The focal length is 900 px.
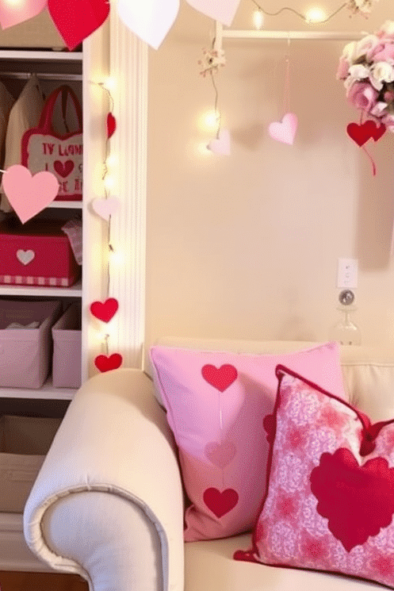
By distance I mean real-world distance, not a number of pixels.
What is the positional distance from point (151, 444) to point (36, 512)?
0.33 meters

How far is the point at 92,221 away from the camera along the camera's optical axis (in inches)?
97.5

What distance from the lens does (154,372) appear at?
218 cm

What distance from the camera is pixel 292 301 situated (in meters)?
3.03

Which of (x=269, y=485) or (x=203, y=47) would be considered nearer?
(x=269, y=485)

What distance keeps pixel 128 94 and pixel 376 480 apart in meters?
1.23

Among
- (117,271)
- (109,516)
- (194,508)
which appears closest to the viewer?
(109,516)

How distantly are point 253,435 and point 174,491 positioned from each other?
0.27 m

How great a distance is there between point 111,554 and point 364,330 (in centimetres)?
152

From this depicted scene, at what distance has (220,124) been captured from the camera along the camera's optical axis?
2928 millimetres

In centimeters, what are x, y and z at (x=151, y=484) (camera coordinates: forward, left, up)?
(182, 9, -38)

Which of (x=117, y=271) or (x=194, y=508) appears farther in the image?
(x=117, y=271)

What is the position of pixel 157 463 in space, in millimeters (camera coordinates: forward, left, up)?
(1934, 85, -357)

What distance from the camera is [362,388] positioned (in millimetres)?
2293

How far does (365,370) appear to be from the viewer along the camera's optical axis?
231cm

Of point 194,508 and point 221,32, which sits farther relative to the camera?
point 221,32

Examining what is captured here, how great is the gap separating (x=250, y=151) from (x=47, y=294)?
2.87 ft

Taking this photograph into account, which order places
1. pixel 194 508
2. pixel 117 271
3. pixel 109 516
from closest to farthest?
pixel 109 516
pixel 194 508
pixel 117 271

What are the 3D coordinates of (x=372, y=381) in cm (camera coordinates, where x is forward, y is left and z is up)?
(229, -44, -22)

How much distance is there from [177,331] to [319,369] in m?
0.94

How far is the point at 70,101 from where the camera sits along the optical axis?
2773 millimetres

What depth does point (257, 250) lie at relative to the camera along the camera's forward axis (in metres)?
3.01

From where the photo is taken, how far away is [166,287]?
9.98 feet
